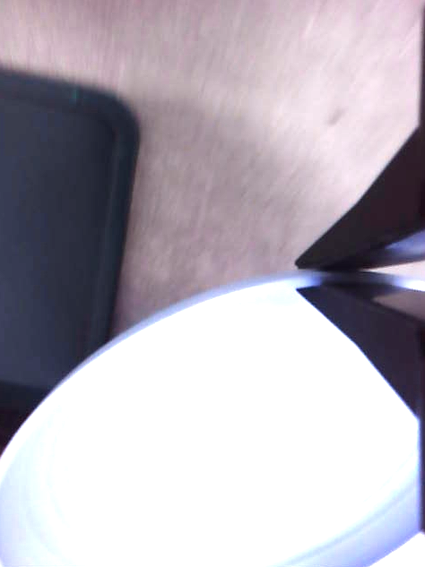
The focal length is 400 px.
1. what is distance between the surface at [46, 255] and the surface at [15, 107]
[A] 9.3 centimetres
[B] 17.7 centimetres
[A] 9.3 centimetres
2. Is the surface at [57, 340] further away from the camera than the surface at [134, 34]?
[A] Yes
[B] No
[A] Yes
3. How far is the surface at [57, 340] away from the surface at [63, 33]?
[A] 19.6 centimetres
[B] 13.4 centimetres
[A] 19.6 centimetres
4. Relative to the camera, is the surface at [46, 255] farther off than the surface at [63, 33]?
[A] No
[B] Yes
[B] Yes
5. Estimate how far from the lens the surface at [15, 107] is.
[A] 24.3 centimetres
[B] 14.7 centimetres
[A] 24.3 centimetres
